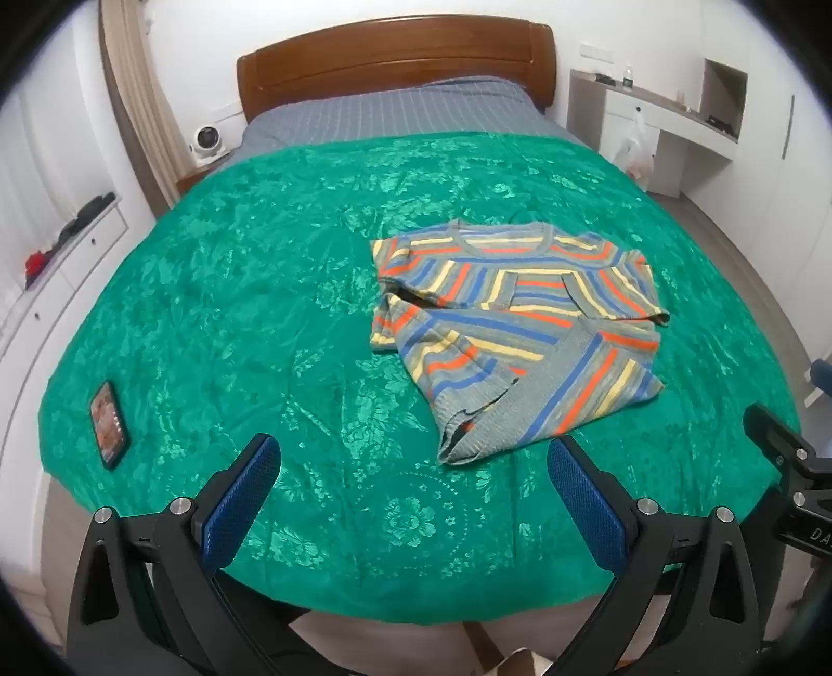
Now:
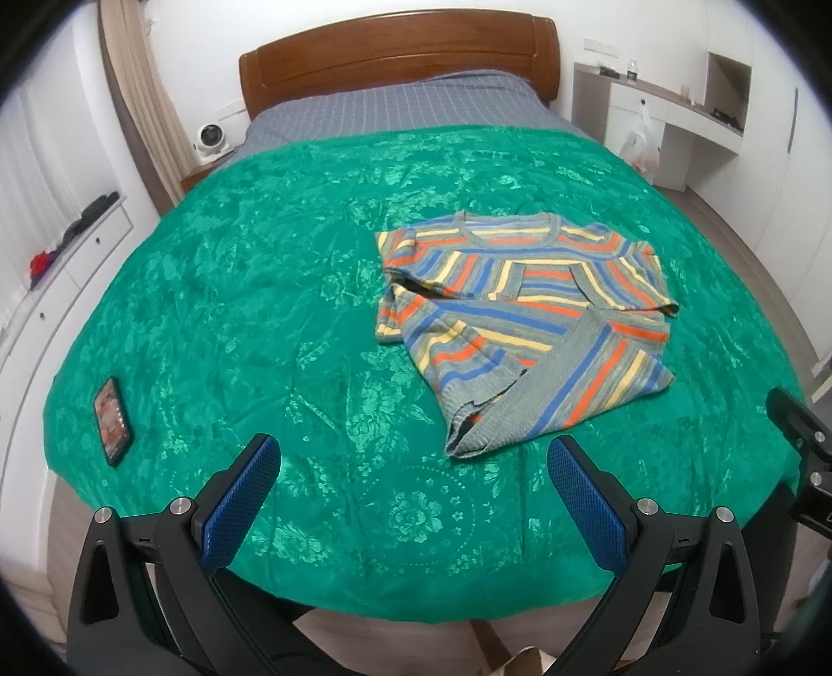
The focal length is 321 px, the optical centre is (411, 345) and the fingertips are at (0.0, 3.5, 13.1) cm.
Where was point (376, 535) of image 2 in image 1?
[370, 539]
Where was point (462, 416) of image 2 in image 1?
[455, 425]
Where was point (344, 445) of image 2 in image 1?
[339, 452]
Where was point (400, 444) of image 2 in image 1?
[394, 451]
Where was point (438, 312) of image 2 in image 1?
[432, 321]
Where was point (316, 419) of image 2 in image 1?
[312, 426]
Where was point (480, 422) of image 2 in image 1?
[472, 430]
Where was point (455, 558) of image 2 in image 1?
[448, 561]
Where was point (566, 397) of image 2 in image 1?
[556, 405]
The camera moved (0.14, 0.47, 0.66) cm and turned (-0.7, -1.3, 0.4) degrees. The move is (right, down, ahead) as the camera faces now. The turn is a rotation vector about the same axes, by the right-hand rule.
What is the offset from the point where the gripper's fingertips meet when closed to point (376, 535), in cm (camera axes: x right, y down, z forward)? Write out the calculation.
Match in image 1: (370, 539)
Lens distortion: too large to triangulate
Estimated depth ≈ 22.8 cm
Right of the camera ≈ -2.9 cm
Down from the camera ≈ 15.5 cm
From the fingertips = (right, down, depth) − fingertips = (-2.9, 15.5, 22.8) − (0.0, 3.5, 13.1) = (-2.9, 12.0, 9.7) cm
If I closed now, would that point be between the fingertips? no
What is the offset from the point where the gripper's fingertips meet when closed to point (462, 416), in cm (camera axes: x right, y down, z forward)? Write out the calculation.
Match in image 1: (455, 425)
Lens distortion: small
With the camera's turn undone = (455, 425) rotated by (0.7, 1.3, -0.4) degrees = (463, 421)
Shift in y = 421 − 416 = 5 px, too small to triangulate
Estimated depth ≈ 27.3 cm
Right of the camera ≈ 4.4 cm
Down from the camera ≈ 6.2 cm
From the fingertips = (right, down, depth) − fingertips = (4.4, 6.2, 27.3) − (0.0, 3.5, 13.1) = (4.4, 2.7, 14.2) cm
If I closed now, would that point be between the fingertips? no
